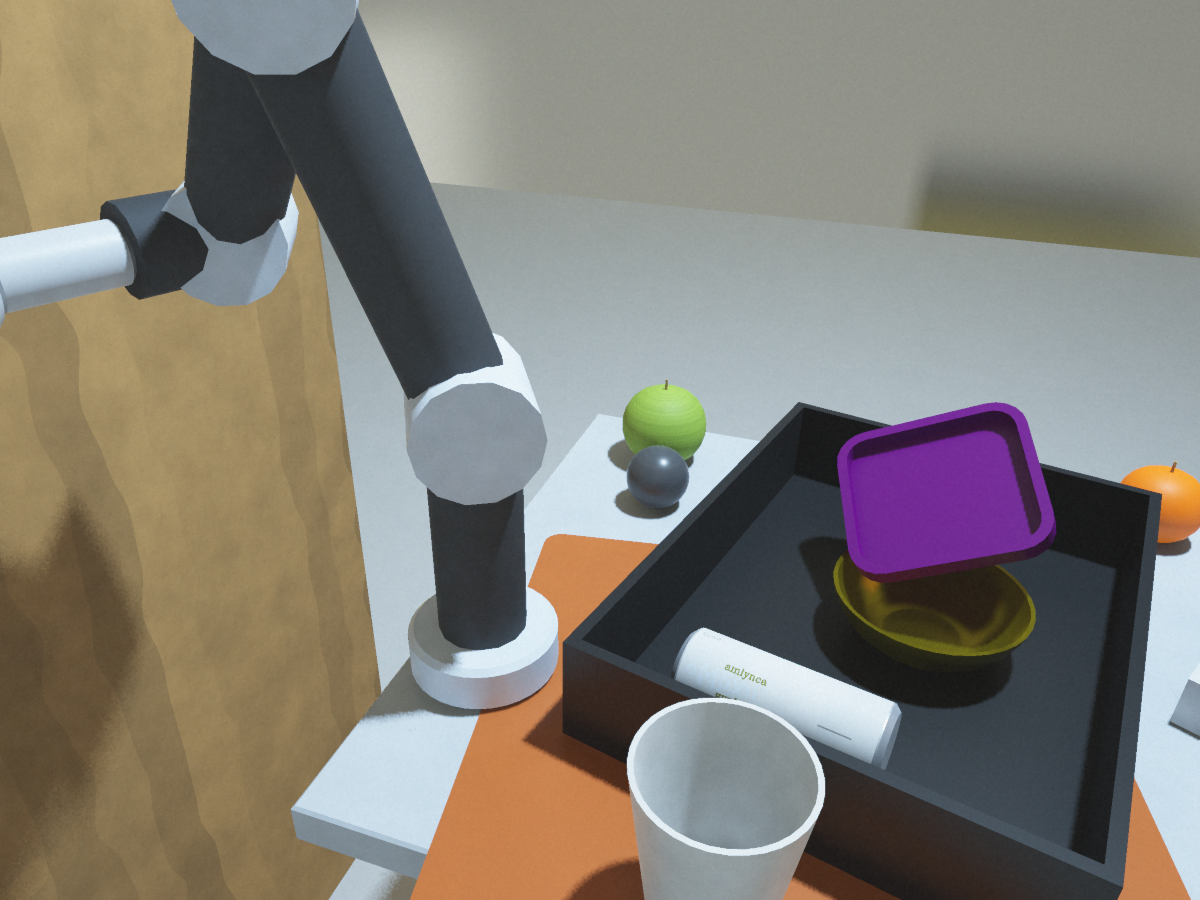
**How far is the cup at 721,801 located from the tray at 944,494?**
12 inches

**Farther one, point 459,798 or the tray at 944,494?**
the tray at 944,494

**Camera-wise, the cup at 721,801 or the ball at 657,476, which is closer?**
the cup

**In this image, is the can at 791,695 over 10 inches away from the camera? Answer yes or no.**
yes

